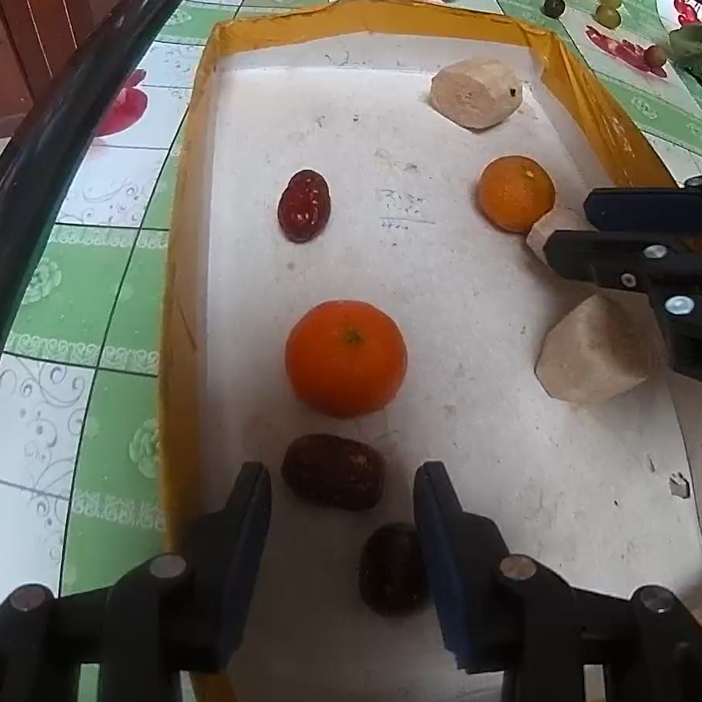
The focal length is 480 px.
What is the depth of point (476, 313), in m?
0.171
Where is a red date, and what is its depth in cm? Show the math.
Location: (304, 204)
Opposite edges: (277, 206), (331, 206)
Apparent span = 331 - 277 = 54 px
Real span ≈ 2.0 cm
Distance = focal length * real span / apparent span = 480 * 2.0 / 54 = 17.8 cm
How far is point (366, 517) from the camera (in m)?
0.137
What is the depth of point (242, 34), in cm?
19.7
